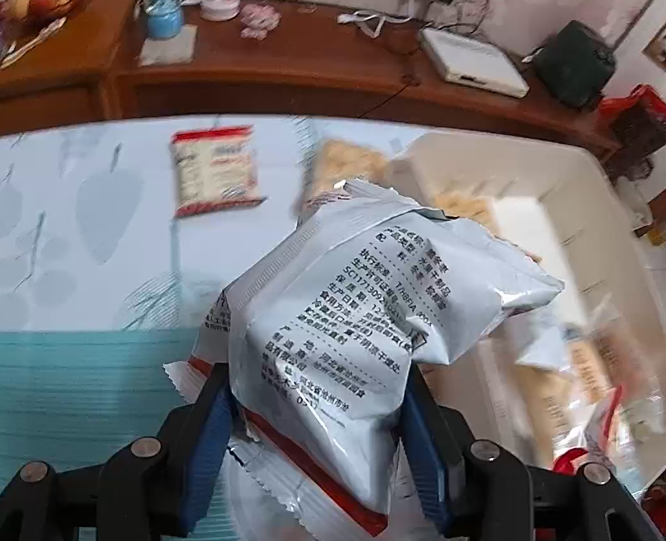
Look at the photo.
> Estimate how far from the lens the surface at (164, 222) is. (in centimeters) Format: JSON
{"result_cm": 28.2}
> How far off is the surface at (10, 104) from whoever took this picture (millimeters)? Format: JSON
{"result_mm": 550}
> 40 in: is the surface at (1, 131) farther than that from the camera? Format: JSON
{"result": false}
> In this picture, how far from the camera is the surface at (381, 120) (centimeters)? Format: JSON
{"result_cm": 103.1}
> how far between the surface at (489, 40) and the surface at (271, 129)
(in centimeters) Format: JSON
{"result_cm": 126.3}
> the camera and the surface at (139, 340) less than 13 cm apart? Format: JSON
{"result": false}
